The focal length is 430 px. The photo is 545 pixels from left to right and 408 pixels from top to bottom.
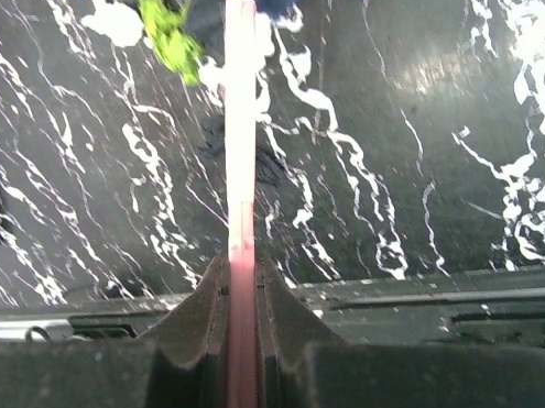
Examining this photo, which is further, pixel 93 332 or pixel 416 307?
pixel 93 332

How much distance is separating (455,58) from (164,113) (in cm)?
22.6

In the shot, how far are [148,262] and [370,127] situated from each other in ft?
0.977

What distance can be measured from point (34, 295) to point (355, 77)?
1.863 ft

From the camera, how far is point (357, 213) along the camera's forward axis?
35.7 centimetres

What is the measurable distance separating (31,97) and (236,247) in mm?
381

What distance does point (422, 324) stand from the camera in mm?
402

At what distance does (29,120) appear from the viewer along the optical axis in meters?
0.424

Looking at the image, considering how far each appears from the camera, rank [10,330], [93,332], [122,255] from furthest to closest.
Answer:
[10,330], [93,332], [122,255]

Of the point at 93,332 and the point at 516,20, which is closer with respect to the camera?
the point at 516,20

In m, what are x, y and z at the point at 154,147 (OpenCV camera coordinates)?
(-0.108, -0.051, 0.390)

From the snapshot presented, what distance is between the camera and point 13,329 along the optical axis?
0.714 m

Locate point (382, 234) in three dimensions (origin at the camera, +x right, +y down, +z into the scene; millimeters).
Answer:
(90, 26, 360)

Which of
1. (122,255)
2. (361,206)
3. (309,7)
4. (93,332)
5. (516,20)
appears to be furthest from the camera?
(93,332)

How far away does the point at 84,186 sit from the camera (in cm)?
45.0

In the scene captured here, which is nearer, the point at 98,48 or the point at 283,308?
the point at 283,308

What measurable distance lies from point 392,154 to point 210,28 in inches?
6.15

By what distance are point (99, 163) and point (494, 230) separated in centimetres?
35.6

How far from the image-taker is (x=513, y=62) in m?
0.262

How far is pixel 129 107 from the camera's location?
37.3 centimetres

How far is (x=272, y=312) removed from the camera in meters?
0.096

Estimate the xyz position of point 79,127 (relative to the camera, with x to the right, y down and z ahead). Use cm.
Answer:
(-18.6, -7.4, 40.6)

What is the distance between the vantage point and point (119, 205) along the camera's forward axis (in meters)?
0.447
